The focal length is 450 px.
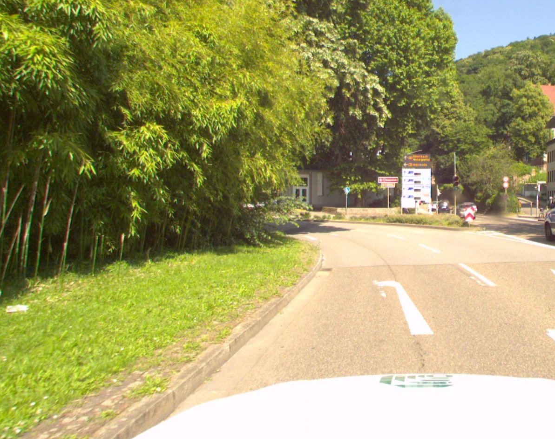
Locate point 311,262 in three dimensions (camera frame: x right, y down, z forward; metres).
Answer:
(0.87, 0.98, 10.70)

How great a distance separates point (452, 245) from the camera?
15.0 metres

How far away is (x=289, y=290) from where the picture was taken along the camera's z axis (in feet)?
25.4

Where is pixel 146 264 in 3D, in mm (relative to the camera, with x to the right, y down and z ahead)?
(-2543, 920, 10736)

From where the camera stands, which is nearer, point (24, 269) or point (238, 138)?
point (24, 269)

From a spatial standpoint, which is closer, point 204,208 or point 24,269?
point 24,269

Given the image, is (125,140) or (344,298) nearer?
(344,298)

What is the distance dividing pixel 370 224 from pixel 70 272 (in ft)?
83.1

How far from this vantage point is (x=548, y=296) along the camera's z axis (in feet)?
21.0

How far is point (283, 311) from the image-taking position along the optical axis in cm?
680

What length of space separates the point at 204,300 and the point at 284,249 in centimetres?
759

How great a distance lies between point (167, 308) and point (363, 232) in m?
18.8

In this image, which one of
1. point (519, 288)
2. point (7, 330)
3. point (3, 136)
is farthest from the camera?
point (3, 136)

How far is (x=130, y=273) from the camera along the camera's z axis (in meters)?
9.48

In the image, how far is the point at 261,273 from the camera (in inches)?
363

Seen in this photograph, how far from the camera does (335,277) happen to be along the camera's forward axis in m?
9.63

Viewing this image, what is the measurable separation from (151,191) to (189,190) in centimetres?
114

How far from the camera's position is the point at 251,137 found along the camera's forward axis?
13.0 metres

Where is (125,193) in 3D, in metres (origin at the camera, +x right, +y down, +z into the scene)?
(-2.69, -0.51, 9.78)

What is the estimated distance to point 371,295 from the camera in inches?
294

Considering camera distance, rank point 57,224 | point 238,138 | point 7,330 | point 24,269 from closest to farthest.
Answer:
point 7,330 < point 57,224 < point 24,269 < point 238,138

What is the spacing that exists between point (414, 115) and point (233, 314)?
5342 cm

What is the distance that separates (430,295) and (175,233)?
8.44 meters
